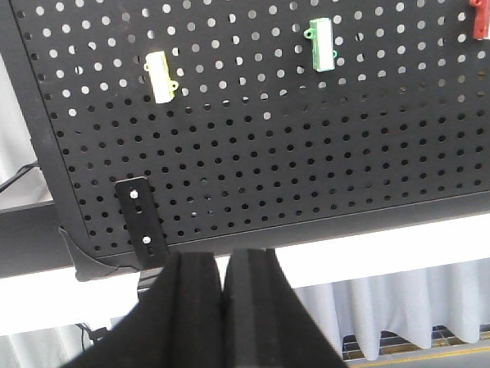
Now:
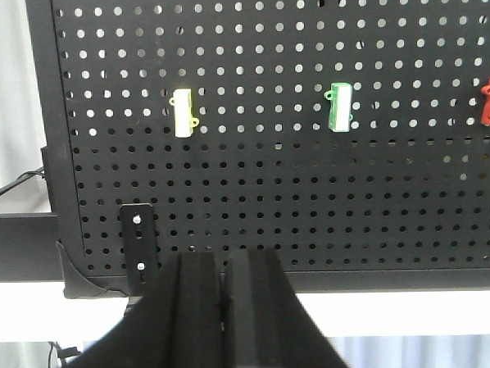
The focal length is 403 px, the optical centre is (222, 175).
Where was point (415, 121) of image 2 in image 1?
[403, 47]
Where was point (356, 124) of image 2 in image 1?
[341, 60]
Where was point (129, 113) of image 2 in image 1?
[105, 87]
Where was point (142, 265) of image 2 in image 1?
[147, 239]
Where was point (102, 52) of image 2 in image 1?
[65, 26]
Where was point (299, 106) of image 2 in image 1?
[279, 51]
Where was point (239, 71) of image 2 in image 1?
[211, 24]
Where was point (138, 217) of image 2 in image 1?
[134, 192]
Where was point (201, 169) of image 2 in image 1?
[189, 133]
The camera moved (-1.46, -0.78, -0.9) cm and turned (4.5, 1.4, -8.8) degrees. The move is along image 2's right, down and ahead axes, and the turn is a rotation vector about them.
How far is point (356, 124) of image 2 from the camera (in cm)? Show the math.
Match in image 1: (341, 60)
Lens distortion: small
Corrected for the turn = (341, 60) rotated by (-4.5, -1.4, 8.8) degrees = (342, 112)
Shift in x = 342 - 356 = -14 px
Pixels from centre = 342 - 222 = 120 px
Depth = (focal length * move right - pixels from centre * move ahead) / shift = (403 * (-1.46) - 120 * (-0.9)) / (-14) = (-588.38 - (-108)) / (-14) = -480.38 / (-14) = 34.3 cm
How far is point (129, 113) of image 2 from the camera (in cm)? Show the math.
Match in image 1: (105, 87)
Lens distortion: small
Corrected for the turn = (105, 87) rotated by (-4.5, -1.4, 8.8) degrees = (109, 102)
Shift in x = 109 - 129 = -20 px
Pixels from centre = 109 - 222 = -113 px
Depth = (focal length * move right - pixels from centre * move ahead) / shift = (403 * (-1.46) - (-113) * (-0.9)) / (-20) = (-588.38 - 101.7) / (-20) = -690.08 / (-20) = 34.5 cm
